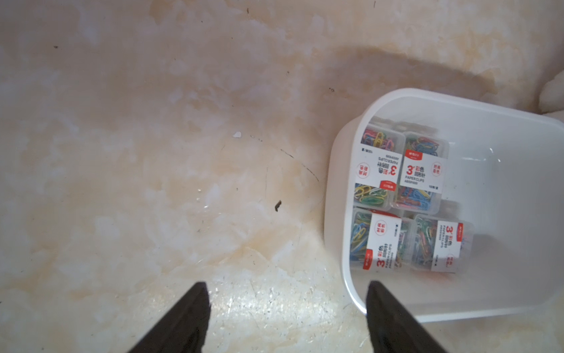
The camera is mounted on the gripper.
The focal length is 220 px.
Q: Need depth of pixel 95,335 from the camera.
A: About 0.185 meters.
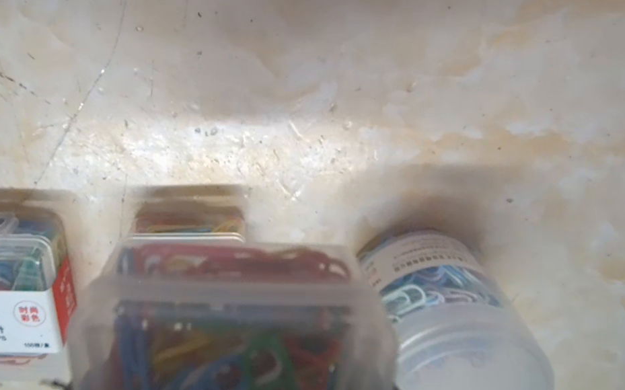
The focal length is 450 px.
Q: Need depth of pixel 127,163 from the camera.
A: About 0.176 meters.
